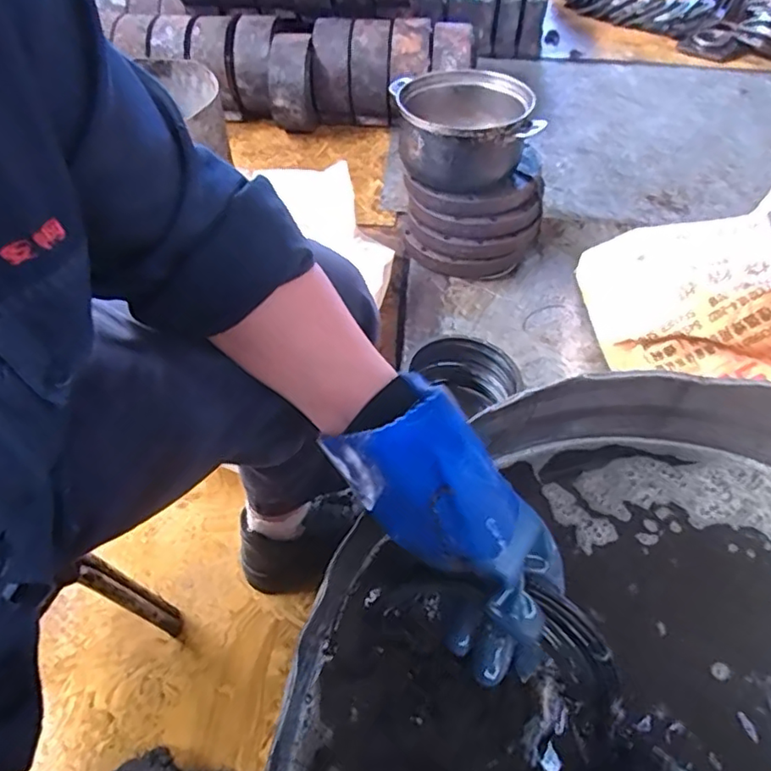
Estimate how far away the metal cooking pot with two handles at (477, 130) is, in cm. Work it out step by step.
Endpoints: (399, 124), (547, 124)
Real span ≈ 25.0 cm
Apparent span = 547 - 399 = 148 px
Focal length ≈ 580 px
Distance from the camera = focal length · real span / apparent span = 580 · 25.0 / 148 = 98.0 cm
